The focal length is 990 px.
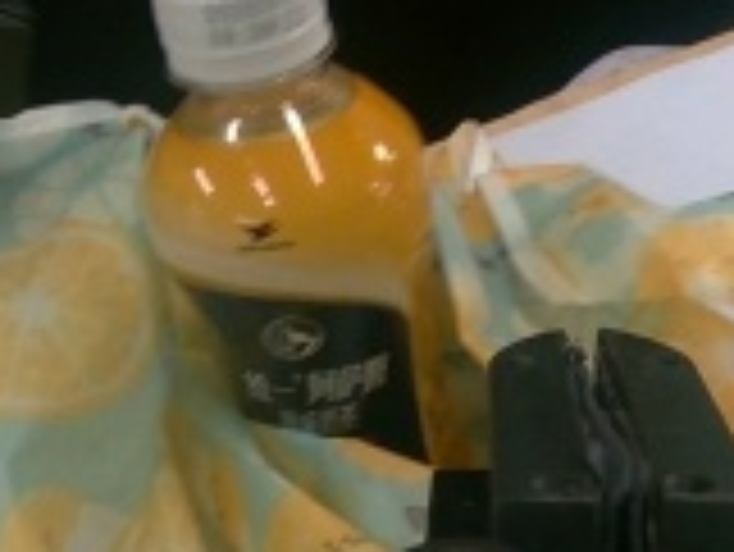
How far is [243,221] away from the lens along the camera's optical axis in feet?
0.647

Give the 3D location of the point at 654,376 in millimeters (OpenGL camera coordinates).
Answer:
(28, -10, -94)

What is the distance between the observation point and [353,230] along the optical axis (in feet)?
0.654

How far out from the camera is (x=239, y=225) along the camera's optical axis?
0.648 feet

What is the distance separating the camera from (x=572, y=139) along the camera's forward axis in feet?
1.441

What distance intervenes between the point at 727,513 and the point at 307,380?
15.2 cm

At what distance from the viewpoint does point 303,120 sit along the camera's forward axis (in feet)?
0.655

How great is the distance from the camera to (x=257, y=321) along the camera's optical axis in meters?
0.209

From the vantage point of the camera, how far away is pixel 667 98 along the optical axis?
1.491 ft

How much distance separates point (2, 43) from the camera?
229 mm

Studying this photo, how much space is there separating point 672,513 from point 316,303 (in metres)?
0.137

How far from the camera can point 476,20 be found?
4.275 ft

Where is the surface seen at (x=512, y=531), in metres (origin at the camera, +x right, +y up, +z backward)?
(0.012, -0.020, -0.076)

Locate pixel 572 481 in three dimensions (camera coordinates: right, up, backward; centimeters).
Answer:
(1.7, -1.6, -7.7)
